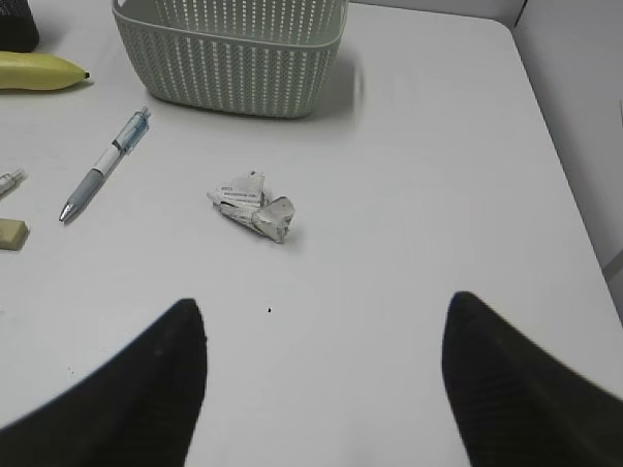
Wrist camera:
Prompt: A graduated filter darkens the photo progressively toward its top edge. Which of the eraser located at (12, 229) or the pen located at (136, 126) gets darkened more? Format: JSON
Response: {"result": "the pen"}

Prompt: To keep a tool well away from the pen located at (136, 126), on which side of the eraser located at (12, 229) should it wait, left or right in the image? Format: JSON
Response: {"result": "left"}

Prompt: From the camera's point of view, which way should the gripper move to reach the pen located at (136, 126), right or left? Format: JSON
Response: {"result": "left"}

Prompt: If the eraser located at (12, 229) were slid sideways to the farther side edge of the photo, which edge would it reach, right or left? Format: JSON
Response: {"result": "right"}

